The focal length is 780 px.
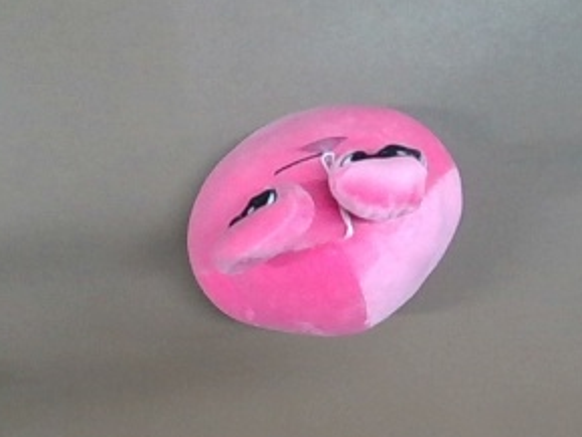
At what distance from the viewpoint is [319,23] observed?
1.906ft

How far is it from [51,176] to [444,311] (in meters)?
0.322

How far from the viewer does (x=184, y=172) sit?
60.2cm

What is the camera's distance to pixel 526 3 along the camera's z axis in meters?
0.572

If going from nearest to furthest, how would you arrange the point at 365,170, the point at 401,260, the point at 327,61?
the point at 365,170 < the point at 401,260 < the point at 327,61

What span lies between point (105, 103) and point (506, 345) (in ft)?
1.188

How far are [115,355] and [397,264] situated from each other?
0.883 ft

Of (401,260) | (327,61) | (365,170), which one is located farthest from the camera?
(327,61)

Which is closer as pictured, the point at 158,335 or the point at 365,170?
the point at 365,170

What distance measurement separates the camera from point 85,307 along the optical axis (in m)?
0.620

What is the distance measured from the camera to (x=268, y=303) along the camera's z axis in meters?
0.489

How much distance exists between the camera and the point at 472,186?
23.36 inches

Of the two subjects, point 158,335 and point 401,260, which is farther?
point 158,335

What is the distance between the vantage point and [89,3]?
587 mm

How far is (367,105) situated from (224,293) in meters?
0.185

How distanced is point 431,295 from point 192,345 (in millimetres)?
194

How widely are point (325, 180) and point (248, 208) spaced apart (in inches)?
1.78

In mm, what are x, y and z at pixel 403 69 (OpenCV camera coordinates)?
(83, -109, 583)

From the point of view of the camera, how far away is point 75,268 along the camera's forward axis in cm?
61.6

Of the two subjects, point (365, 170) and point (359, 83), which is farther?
point (359, 83)

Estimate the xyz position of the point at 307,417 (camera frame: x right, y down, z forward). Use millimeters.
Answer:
(13, 163, 626)

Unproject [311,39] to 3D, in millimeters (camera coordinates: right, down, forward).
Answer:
(15, -131, 583)

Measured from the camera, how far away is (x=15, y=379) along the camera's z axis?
2.072ft
